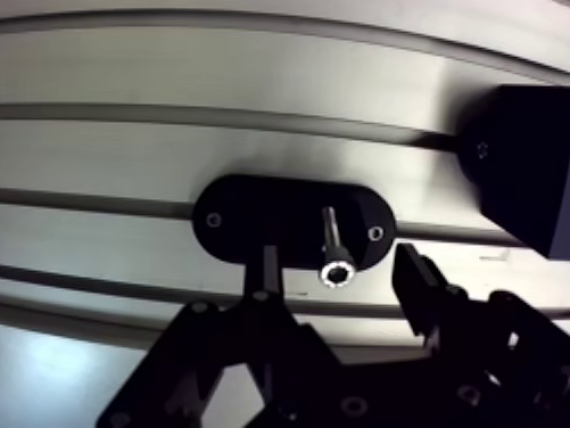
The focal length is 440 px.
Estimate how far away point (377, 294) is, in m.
0.238
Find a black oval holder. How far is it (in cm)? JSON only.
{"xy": [237, 216], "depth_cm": 21.6}
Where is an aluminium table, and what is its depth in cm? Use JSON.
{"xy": [67, 148], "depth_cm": 21.7}
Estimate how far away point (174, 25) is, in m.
0.203
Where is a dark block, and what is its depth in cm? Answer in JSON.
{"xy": [568, 159], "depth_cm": 14.5}
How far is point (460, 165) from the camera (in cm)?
21.5
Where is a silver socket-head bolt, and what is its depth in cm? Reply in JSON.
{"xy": [332, 241], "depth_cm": 18.6}
